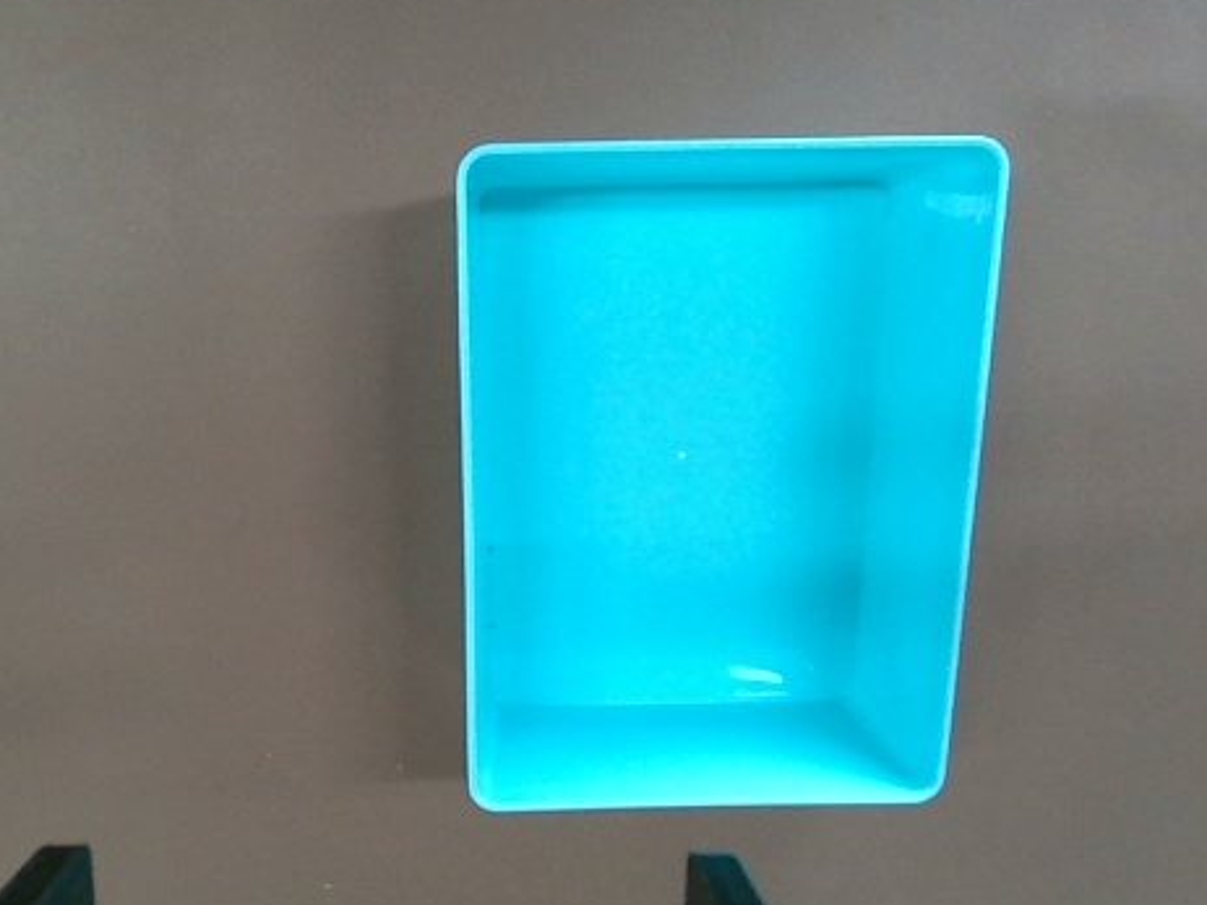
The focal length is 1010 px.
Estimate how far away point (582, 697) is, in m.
0.597
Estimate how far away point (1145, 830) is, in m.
0.618
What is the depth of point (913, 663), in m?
0.512
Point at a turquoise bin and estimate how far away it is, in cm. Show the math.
Location: (728, 340)
Endpoints: (465, 477), (976, 468)
Apparent size = √((976 - 465)² + (477 - 468)²) = 511 px
Physical size ≈ 25.8 cm
Depth = focal length × physical size / apparent size = 1010 × 25.8 / 511 = 51.0 cm
